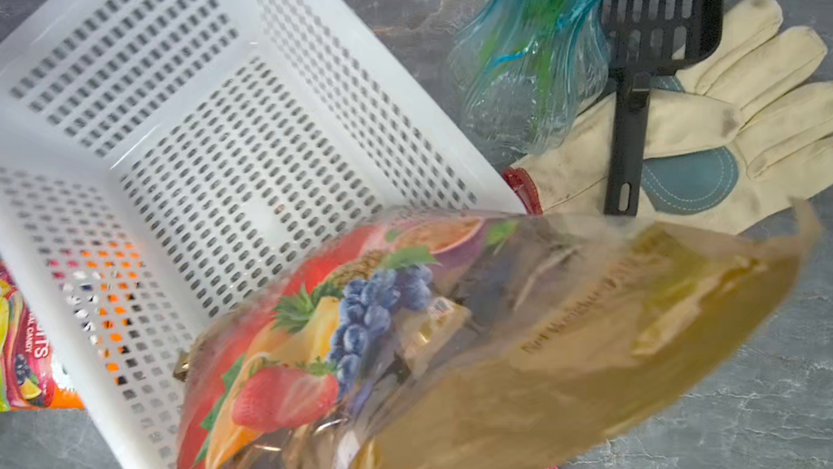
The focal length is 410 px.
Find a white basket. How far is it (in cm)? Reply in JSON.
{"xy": [186, 125], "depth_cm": 36.8}
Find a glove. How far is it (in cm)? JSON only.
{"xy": [743, 146], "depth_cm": 30.5}
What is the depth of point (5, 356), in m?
0.33
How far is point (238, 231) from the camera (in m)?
0.35
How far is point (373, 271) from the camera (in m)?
0.19
